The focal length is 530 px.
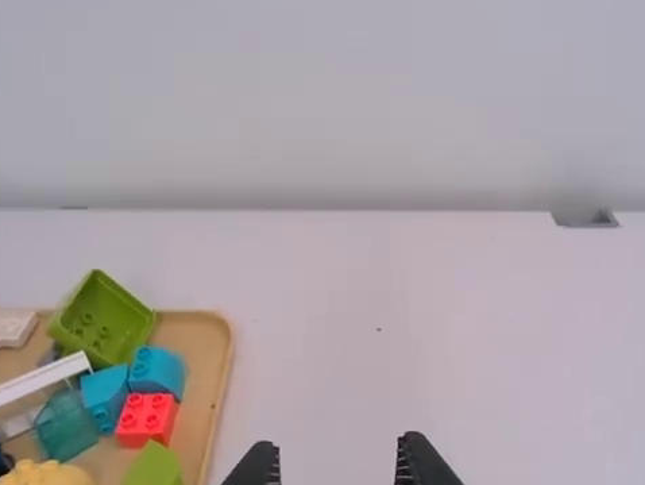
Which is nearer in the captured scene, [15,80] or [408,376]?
[408,376]

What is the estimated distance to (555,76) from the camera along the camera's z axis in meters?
0.515

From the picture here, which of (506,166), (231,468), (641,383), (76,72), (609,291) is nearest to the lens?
(231,468)

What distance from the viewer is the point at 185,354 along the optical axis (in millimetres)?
413

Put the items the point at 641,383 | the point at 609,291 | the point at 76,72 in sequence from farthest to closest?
1. the point at 76,72
2. the point at 609,291
3. the point at 641,383

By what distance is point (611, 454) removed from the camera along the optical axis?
1.103ft

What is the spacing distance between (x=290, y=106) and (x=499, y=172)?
0.776ft

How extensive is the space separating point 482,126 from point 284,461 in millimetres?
386

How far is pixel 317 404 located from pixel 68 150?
1.321 ft

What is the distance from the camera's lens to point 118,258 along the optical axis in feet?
1.696

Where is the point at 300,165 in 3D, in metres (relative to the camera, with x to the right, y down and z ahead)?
(-0.024, -0.083, 0.580)

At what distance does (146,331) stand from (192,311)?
40 millimetres

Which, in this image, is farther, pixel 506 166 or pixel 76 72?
pixel 506 166

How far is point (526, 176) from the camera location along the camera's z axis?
57.7 cm

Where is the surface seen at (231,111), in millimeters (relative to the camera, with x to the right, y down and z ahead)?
(-93, -133, 548)

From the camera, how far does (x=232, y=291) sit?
1.560 feet

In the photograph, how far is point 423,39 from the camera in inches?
19.69

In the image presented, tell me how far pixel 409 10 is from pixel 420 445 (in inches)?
18.71

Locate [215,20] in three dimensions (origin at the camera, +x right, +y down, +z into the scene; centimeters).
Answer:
(-9.9, -20.3, 49.9)

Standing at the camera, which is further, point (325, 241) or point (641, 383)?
point (325, 241)

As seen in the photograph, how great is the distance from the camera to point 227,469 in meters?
0.336

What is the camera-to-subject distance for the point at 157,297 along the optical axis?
1.546ft

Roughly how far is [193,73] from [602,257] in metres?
0.437
